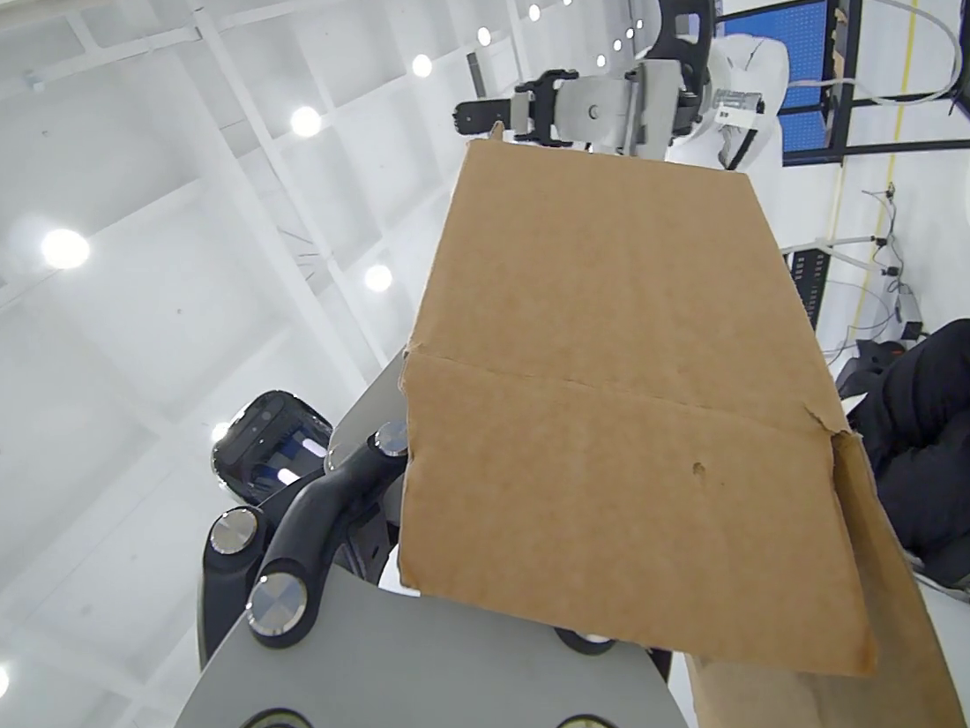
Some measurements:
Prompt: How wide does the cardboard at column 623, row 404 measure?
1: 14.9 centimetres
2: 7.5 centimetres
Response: 2: 7.5 centimetres

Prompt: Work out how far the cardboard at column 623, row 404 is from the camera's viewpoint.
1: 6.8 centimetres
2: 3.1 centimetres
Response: 1: 6.8 centimetres

